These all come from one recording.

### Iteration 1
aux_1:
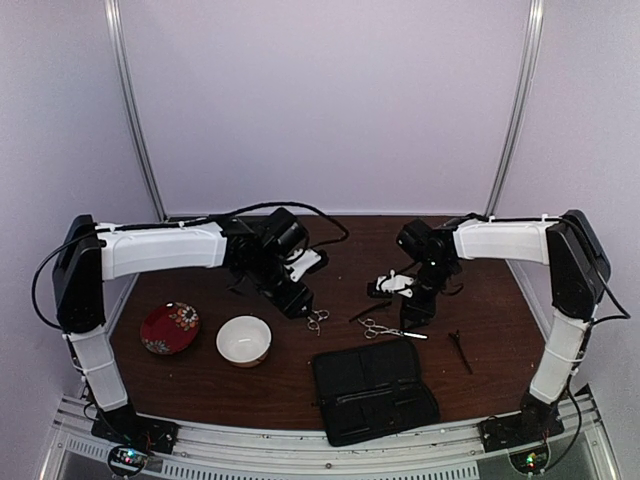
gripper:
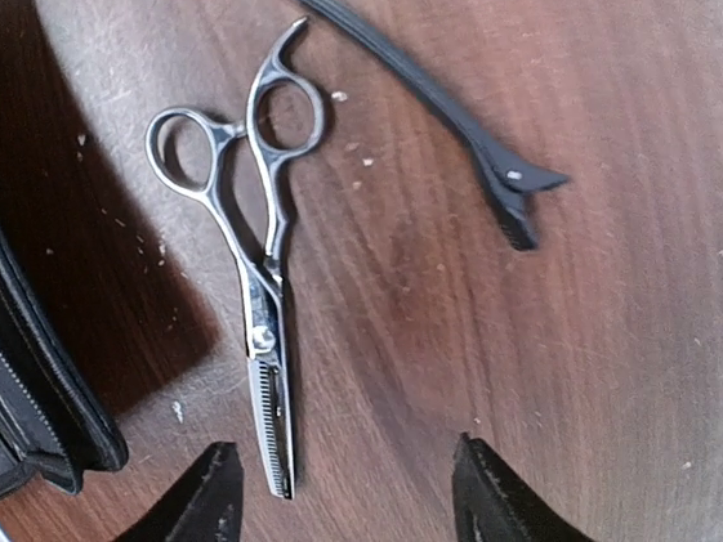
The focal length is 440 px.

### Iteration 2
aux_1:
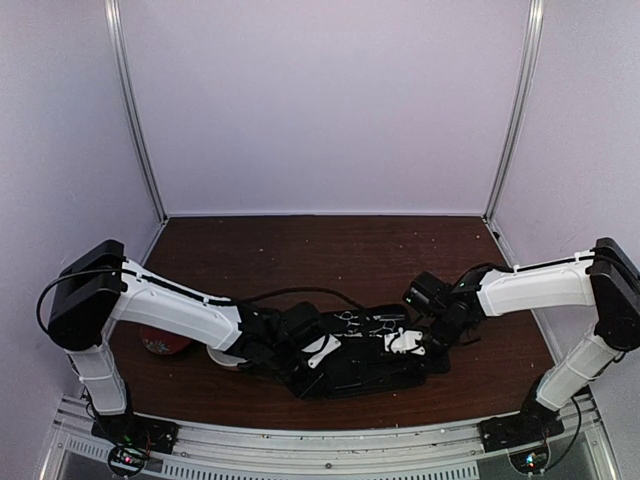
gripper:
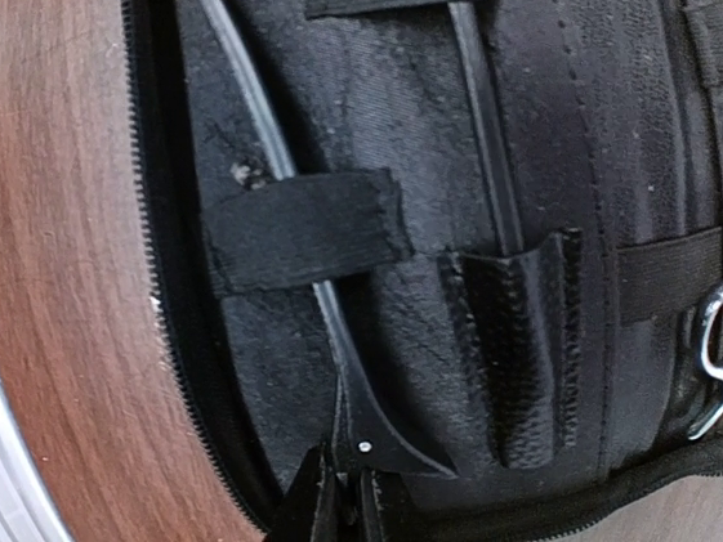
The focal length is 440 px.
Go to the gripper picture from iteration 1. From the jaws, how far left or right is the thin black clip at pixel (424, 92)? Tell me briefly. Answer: 2.3 cm right to line up with the thin black clip at pixel (424, 92).
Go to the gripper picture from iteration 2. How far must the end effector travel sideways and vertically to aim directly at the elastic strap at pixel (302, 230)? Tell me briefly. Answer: Slide 0.8 cm left and 5.6 cm up.
